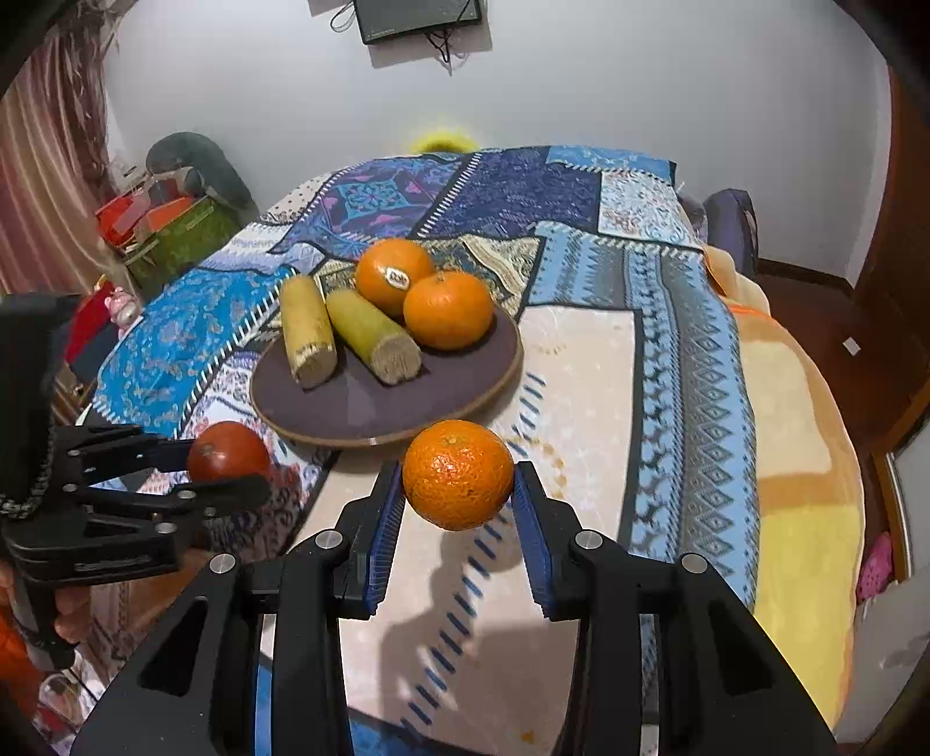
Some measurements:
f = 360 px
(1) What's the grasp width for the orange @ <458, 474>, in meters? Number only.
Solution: 0.036
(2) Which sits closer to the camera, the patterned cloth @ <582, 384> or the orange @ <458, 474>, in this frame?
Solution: orange
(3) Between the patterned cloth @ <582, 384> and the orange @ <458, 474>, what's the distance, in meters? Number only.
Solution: 0.138
